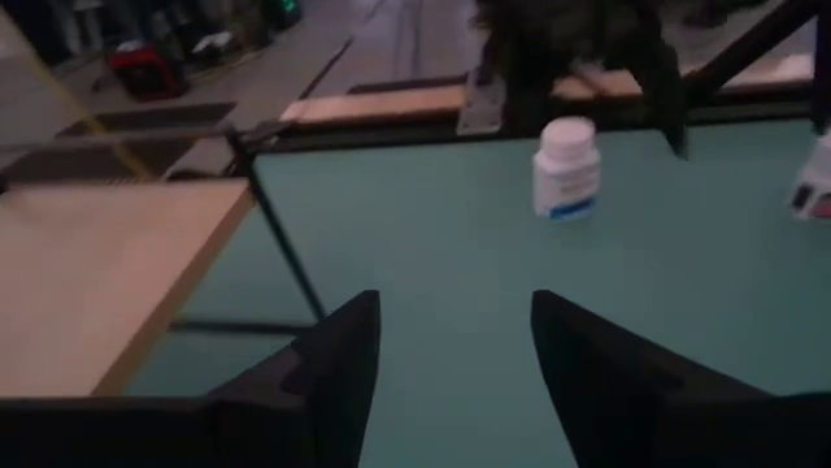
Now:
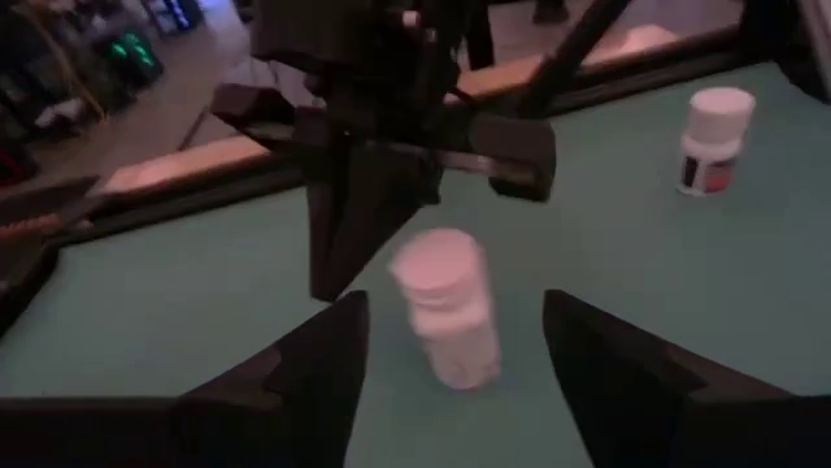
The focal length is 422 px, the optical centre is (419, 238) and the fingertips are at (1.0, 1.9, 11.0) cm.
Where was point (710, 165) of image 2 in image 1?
[823, 197]
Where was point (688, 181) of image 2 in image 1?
[798, 206]
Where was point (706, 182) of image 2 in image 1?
[817, 211]
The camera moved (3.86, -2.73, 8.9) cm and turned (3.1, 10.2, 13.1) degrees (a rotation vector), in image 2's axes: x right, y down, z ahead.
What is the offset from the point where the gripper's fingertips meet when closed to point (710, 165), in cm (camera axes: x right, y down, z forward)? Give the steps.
Same point in image 1: (823, 197)
Lens distortion: small
Without the rotation = (823, 197) rotated by (-3.1, -10.2, -13.1) degrees = (683, 154)
Shift in x = 683 - 710 = -27 px
Pixels from centre = 683 - 419 = 264 px
Depth = (focal length * move right - pixels from centre * move ahead) / shift = (422 * 3.86 - 264 * 8.9) / (-27) = (1628.92 - 2349.6) / (-27) = -720.68 / (-27) = 26.7 cm
Right of the camera ~ 18.7 cm
Down from the camera ~ -4.6 cm
From the fingertips = (right, down, depth) - fingertips = (18.7, -4.6, 26.7) - (1.0, 1.9, 11.0) = (17.7, -6.5, 15.7) cm
Between the fingers? no
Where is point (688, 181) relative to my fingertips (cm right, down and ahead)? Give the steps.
Same point in image 1: (798, 206)
Lens distortion: small, but there's too little parallax to triangulate reliably
Estimated depth ~ 29.3 cm
Right of the camera ~ 19.0 cm
Down from the camera ~ -4.0 cm
From the fingertips = (right, down, depth) - fingertips = (19.0, -4.0, 29.3) - (1.0, 1.9, 11.0) = (18.0, -5.9, 18.3) cm
Between the fingers? no
